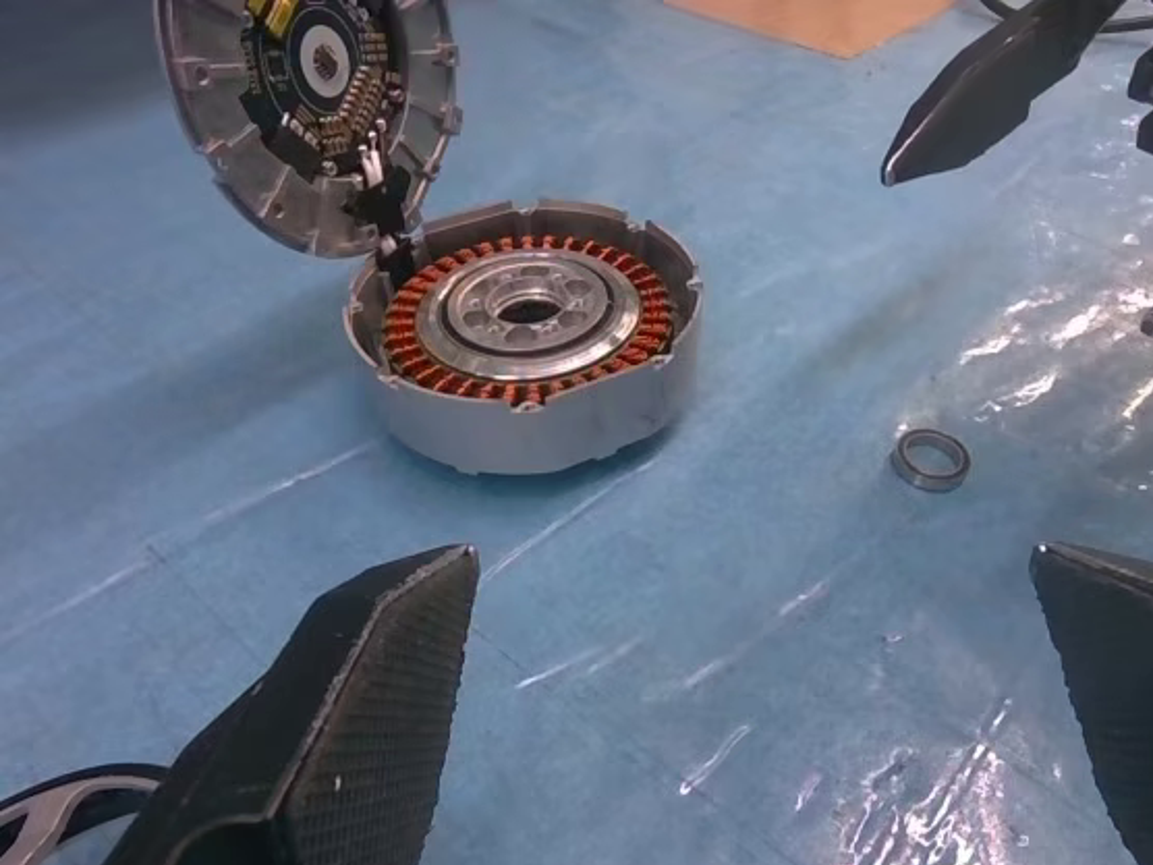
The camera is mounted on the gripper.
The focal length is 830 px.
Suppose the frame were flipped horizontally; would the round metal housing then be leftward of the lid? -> yes
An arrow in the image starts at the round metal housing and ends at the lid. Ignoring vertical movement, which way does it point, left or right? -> left
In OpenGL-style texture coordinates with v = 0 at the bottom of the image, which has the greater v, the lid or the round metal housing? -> the lid
